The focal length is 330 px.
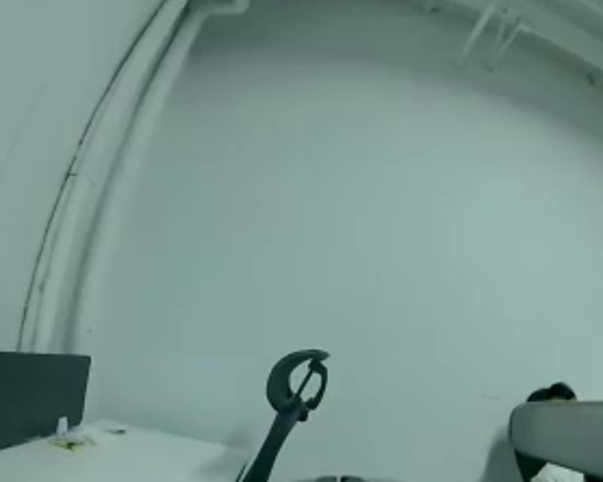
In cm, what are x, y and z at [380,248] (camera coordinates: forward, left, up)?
(140.0, -34.0, -2.6)

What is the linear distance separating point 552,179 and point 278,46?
170.1 centimetres

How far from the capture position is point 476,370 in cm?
124.9

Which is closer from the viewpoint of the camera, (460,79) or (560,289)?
(560,289)

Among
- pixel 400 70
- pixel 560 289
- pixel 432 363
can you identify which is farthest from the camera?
pixel 400 70

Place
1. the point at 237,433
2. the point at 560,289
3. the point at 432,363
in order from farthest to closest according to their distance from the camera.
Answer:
1. the point at 560,289
2. the point at 432,363
3. the point at 237,433

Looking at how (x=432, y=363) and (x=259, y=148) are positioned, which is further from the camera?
(x=259, y=148)

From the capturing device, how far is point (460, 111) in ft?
5.65

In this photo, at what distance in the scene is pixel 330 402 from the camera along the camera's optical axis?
116.7cm

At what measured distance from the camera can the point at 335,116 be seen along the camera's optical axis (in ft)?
5.31

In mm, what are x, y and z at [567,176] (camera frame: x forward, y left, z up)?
(1648, -1569, 470)

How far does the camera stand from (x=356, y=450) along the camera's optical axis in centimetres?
110.6

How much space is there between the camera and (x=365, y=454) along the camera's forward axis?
3.612ft

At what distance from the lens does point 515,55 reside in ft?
6.50

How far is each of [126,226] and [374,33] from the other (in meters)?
1.73

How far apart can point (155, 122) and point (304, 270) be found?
2.984 ft

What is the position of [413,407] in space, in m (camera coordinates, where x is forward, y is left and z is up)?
(1.180, -0.460, -0.677)

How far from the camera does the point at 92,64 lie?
1.03 meters

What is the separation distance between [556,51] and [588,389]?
96.89 inches

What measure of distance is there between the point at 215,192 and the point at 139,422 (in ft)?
3.22

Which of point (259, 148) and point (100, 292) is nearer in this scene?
point (100, 292)

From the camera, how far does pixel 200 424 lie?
1.10m

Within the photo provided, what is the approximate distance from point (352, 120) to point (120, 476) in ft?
5.50
